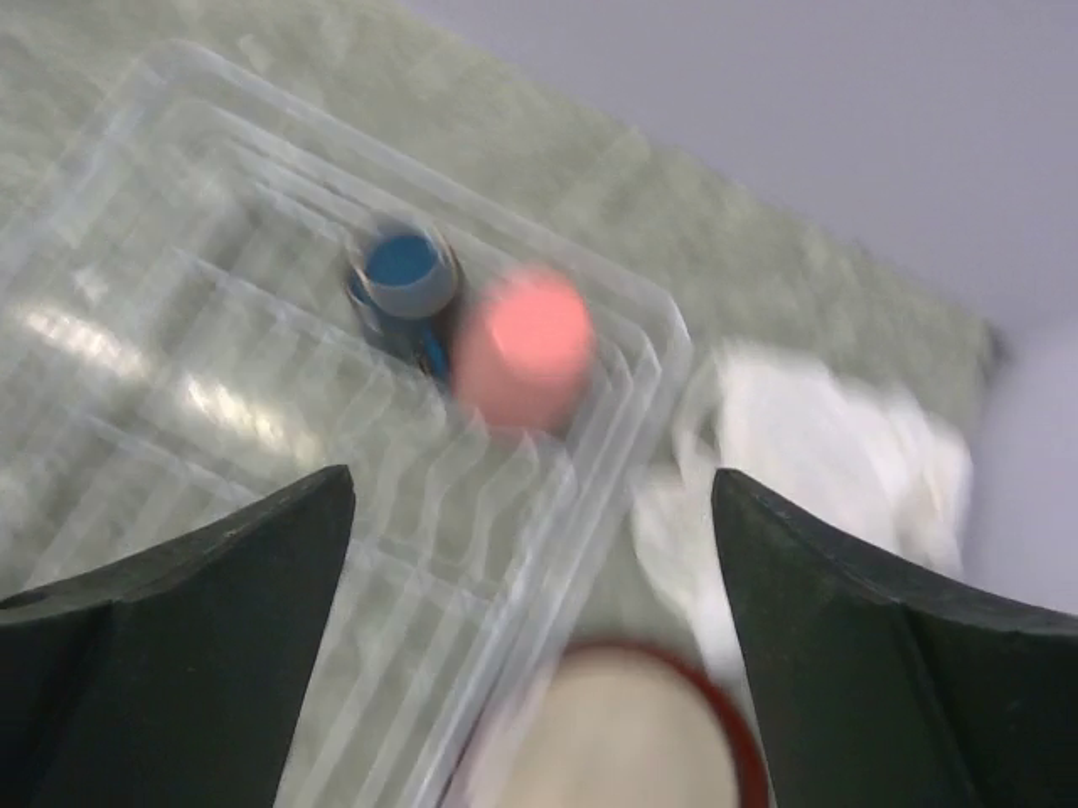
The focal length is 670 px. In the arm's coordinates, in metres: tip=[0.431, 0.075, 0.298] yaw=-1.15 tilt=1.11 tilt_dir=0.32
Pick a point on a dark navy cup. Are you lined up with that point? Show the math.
Dark navy cup: at (406, 278)
Spot straight below the gripper: (461, 529)
Error right in the image ~ -0.038 m
Error up in the image ~ 0.122 m
Image right, in the arm's axes = (cos(yaw), sin(yaw)) = (cos(-1.15), sin(-1.15)) = (0.408, -0.913)
Image up, in the arm's axes = (-sin(yaw), cos(yaw)) = (0.913, 0.408)
Move = error right * image right + error up * image up = -0.038 * (0.408, -0.913) + 0.122 * (0.913, 0.408) = (0.096, 0.084) m
Goal = tip + move = (0.431, 0.075) + (0.096, 0.084) = (0.527, 0.159) m
Distance to move = sqrt(0.096**2 + 0.084**2) = 0.128 m
Lined up (within 0.02 m)? 0.128 >= 0.02, so no
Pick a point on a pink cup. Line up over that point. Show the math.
Pink cup: at (526, 344)
Spot straight below the gripper: (461, 529)
Error right in the image ~ 0.021 m
Error up in the image ~ 0.083 m
Image right, in the arm's axes = (cos(yaw), sin(yaw)) = (cos(-1.15), sin(-1.15)) = (0.408, -0.913)
Image up, in the arm's axes = (-sin(yaw), cos(yaw)) = (0.913, 0.408)
Move = error right * image right + error up * image up = 0.021 * (0.408, -0.913) + 0.083 * (0.913, 0.408) = (0.084, 0.015) m
Goal = tip + move = (0.431, 0.075) + (0.084, 0.015) = (0.515, 0.090) m
Distance to move = sqrt(0.084**2 + 0.015**2) = 0.085 m
Lined up to begin with (within 0.02 m)? 0.085 >= 0.02, so no
